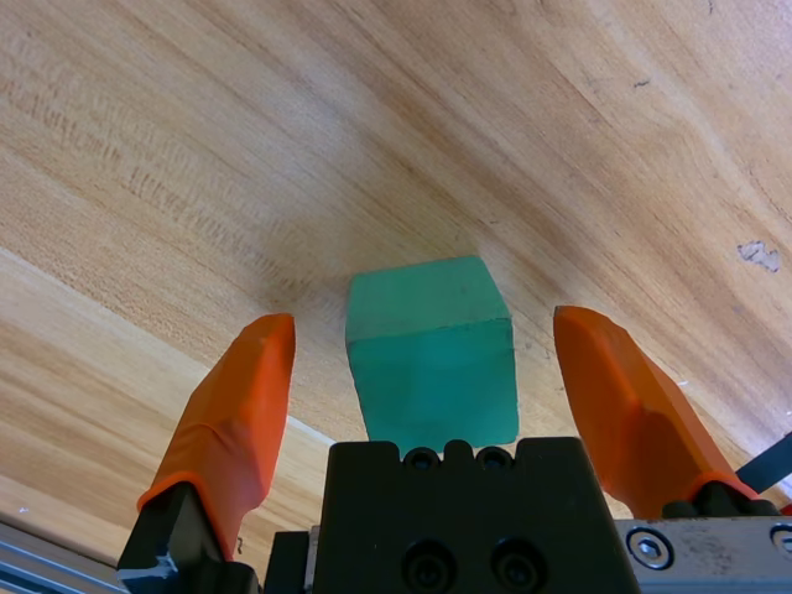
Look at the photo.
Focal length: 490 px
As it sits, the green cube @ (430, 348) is 4.2 cm tall.
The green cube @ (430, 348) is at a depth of 11.8 cm.
